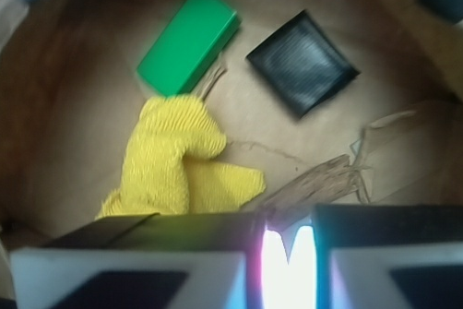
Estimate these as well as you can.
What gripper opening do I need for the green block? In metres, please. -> About 0.032 m across.
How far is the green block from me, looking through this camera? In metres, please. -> About 0.168 m from the camera.
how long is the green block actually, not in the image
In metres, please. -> around 0.062 m
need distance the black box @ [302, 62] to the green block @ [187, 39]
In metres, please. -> It comes to 0.065 m.
